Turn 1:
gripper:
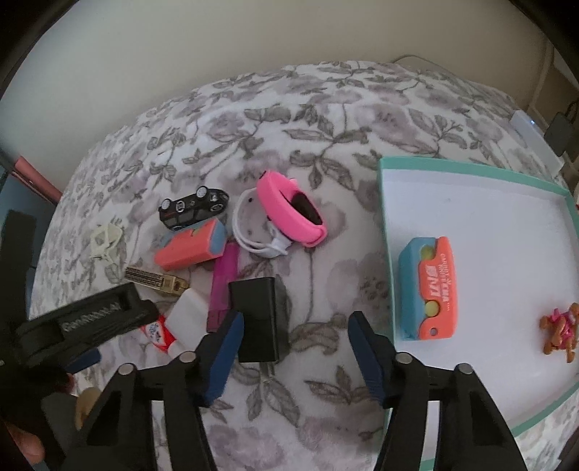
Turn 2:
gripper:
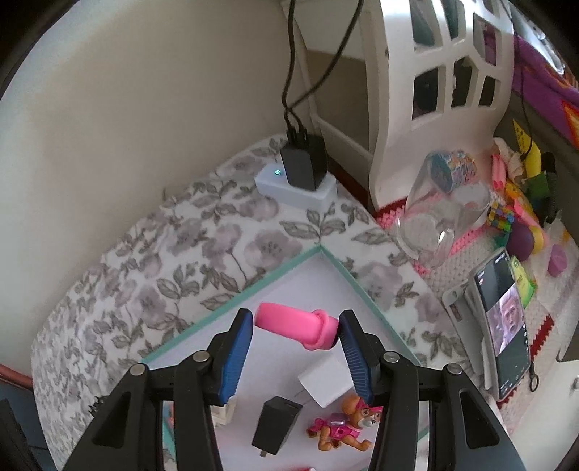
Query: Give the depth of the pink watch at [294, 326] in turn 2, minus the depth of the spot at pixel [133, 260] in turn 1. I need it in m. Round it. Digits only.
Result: -0.11
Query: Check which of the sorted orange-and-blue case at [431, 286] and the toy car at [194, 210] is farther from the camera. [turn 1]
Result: toy car
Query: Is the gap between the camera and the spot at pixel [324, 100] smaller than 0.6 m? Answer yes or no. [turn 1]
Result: yes
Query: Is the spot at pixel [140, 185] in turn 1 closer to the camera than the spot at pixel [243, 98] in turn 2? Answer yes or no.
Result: yes
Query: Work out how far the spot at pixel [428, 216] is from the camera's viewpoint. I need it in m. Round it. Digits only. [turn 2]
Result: 0.19
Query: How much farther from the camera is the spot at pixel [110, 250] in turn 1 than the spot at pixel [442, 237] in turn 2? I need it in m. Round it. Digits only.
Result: 0.07
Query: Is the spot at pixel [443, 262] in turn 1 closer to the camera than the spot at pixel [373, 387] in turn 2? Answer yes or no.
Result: no
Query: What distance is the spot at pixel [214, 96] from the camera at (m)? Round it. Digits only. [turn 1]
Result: 0.31
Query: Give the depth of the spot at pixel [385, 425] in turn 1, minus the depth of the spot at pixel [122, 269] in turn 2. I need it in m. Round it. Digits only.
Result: -0.23
